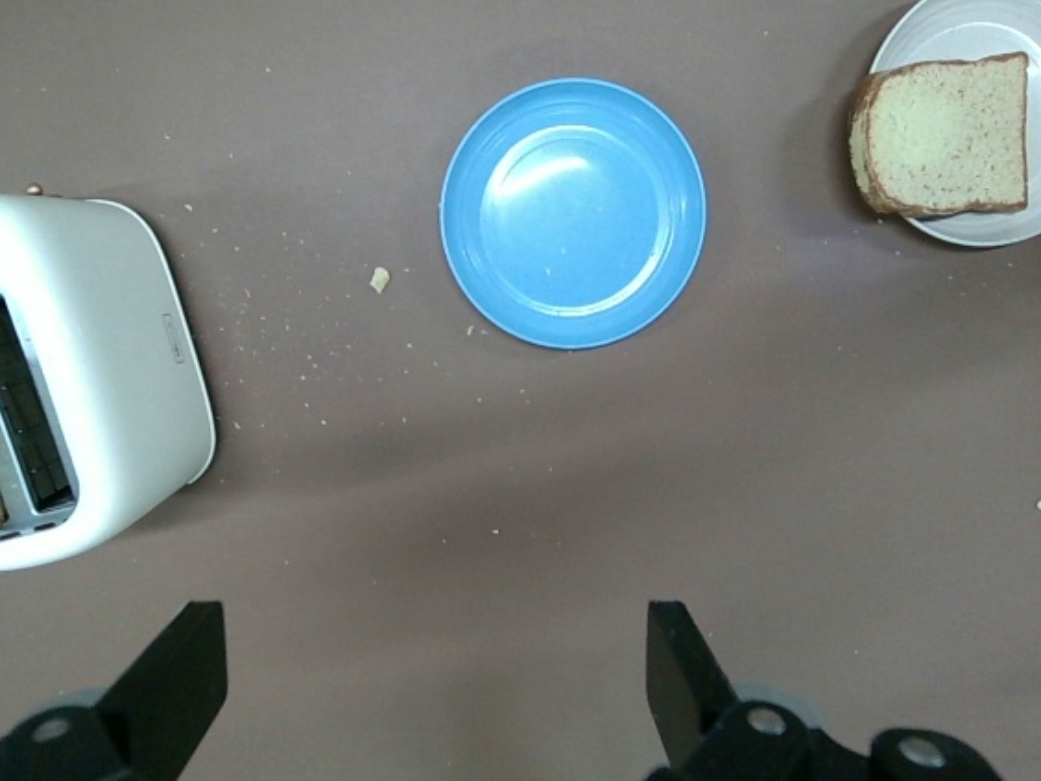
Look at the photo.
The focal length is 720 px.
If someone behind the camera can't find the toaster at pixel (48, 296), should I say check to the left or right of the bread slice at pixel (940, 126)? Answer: Left
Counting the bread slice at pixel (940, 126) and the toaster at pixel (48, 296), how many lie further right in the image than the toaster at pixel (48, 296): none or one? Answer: One
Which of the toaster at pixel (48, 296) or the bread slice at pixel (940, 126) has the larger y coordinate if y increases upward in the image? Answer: The bread slice
